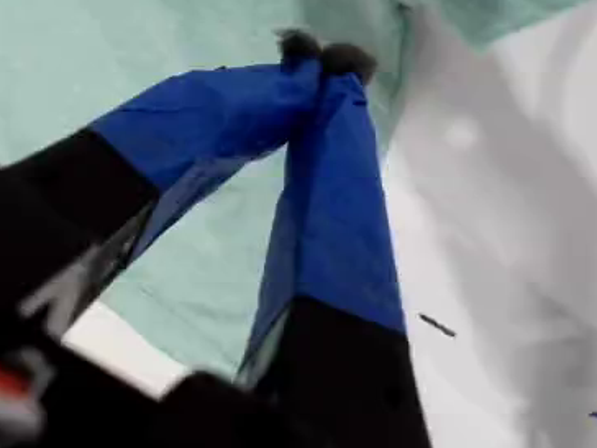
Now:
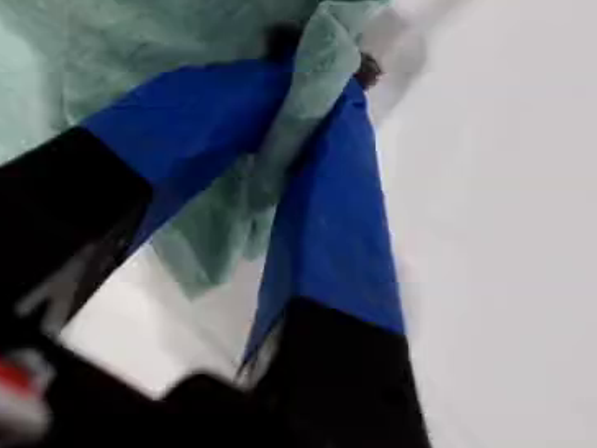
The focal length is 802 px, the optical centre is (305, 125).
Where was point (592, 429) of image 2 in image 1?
out of view
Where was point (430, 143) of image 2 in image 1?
out of view
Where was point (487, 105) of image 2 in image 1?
out of view
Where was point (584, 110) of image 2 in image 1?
out of view
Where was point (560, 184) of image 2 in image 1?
out of view
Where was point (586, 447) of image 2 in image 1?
out of view
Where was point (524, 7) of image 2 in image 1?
out of view
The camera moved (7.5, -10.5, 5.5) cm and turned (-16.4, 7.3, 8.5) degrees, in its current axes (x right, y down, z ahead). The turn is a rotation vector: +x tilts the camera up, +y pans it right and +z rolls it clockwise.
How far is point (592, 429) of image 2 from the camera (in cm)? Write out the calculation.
In image 1: out of view, so can't triangulate
Estimated depth: about 21.4 cm
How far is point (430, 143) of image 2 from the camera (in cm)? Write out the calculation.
In image 1: out of view, so can't triangulate
Estimated depth: about 17.2 cm
